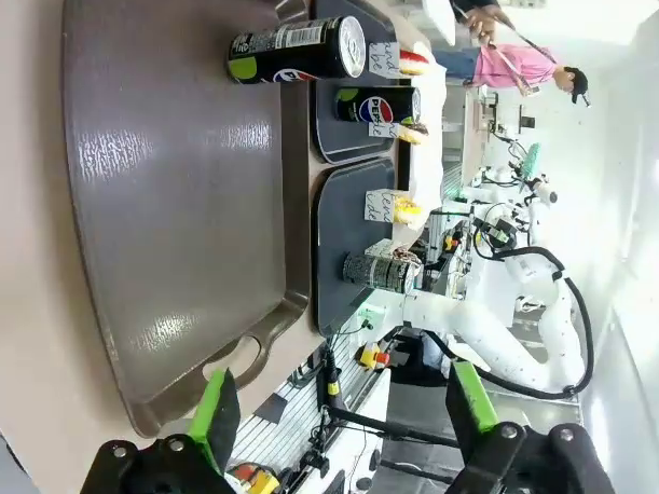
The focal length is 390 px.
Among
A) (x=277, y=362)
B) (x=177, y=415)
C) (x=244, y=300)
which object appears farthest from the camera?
(x=277, y=362)

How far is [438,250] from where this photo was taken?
2608mm

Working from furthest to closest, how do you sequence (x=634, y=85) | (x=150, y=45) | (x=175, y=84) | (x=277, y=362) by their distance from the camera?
(x=634, y=85) > (x=277, y=362) > (x=175, y=84) > (x=150, y=45)

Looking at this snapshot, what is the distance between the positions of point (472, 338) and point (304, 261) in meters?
0.74

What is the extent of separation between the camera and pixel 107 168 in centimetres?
23.9

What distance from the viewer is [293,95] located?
41.2 cm

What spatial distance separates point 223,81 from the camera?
32.9 cm

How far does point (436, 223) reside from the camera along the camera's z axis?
252.1 centimetres

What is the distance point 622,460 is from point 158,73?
3329mm

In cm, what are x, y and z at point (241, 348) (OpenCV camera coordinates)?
(-9.5, 10.9, 40.2)

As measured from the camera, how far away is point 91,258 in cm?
23.7

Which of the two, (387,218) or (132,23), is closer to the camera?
(132,23)

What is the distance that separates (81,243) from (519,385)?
1.14 m

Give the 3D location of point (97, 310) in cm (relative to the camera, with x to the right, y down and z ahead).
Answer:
(-16.5, 4.4, 24.2)

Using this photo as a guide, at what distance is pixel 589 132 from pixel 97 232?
4.63 metres

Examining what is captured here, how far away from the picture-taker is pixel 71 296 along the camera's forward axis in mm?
225

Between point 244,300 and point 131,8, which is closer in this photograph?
point 131,8

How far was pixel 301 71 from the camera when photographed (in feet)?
0.98

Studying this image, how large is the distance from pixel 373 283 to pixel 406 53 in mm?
412

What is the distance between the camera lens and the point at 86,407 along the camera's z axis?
23.8 centimetres

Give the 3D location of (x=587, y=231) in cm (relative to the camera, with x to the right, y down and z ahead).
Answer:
(298.2, -18.9, 384.7)

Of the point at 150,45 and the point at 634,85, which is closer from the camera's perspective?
the point at 150,45

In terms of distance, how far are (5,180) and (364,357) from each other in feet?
4.03
